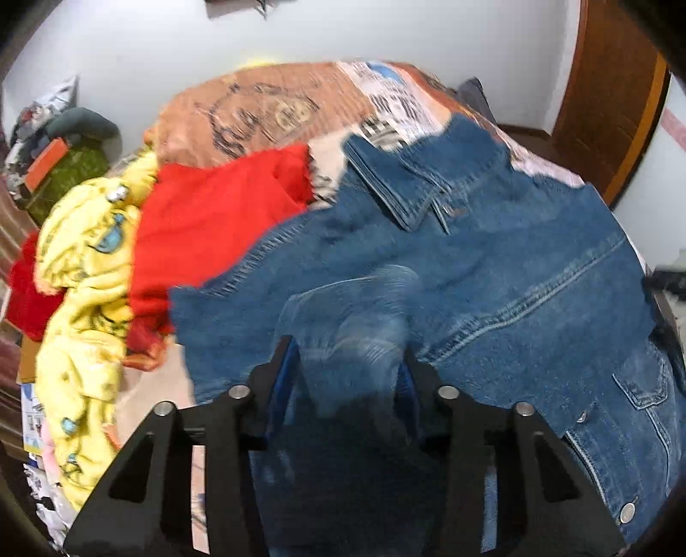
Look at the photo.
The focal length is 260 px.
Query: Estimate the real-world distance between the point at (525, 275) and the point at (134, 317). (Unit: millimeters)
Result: 404mm
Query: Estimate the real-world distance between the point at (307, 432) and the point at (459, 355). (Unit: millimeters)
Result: 94mm
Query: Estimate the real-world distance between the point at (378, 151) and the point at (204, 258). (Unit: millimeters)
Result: 198mm
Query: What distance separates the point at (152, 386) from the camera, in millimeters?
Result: 201mm
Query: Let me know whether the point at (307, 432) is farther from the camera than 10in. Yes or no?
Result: no
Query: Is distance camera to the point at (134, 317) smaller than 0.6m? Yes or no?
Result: yes
